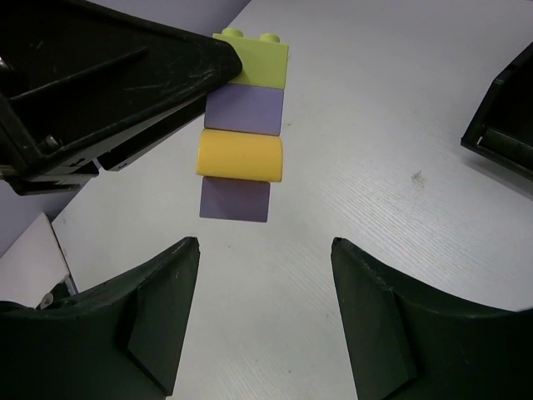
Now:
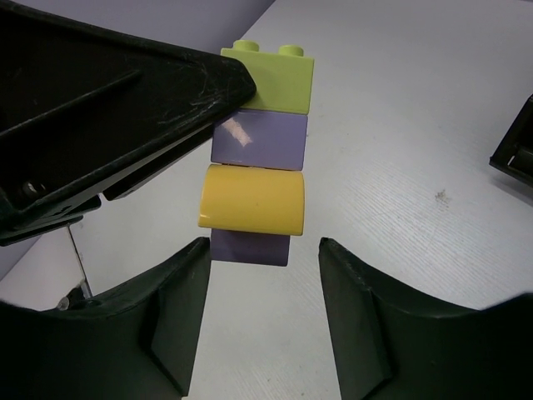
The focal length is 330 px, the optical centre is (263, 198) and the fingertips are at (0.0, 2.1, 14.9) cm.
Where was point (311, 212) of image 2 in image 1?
[295, 197]
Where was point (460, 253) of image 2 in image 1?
[436, 230]
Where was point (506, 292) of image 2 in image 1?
[479, 264]
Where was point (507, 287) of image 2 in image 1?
[479, 259]
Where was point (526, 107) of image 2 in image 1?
[492, 88]
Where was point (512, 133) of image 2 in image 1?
[480, 114]
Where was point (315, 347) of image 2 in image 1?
[300, 325]
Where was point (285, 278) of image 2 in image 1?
[270, 262]
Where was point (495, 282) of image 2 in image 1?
[468, 254]
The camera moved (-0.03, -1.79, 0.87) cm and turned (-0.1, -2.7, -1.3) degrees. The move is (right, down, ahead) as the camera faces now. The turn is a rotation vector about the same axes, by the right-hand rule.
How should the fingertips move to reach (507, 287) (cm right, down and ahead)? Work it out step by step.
Same point in image 1: (479, 259)
Lens distortion: small, but the parallax is too slight for a reliable depth
Depth by eye ~ 28.4 cm
Right of the camera ~ 21.4 cm
Down from the camera ~ 7.8 cm
Offset = (right, down, depth) - fingertips = (21.4, 7.8, 28.4) - (0.0, 2.1, 14.9) = (21.4, 5.7, 13.5) cm
Between the fingers? no
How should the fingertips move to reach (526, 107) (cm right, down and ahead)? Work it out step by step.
Same point in image 1: (492, 88)
Lens distortion: small
With the camera's turn undone = (492, 88) rotated by (0.1, 2.7, 1.3) degrees = (519, 89)
Shift in y = 89 - 107 = -18 px
Pixels from centre = 89 - 198 = -109 px
Depth = (focal length * move down - pixels from centre * move ahead) / shift = (330 * (-1.79) - (-109) * 0.87) / (-18) = (-590.7 - (-94.83)) / (-18) = -495.87 / (-18) = 27.5 cm
Right of the camera ~ 22.3 cm
Down from the camera ~ -7.8 cm
Offset = (right, down, depth) - fingertips = (22.3, -7.8, 27.5) - (0.0, 2.1, 14.9) = (22.3, -9.9, 12.6) cm
Between the fingers? no
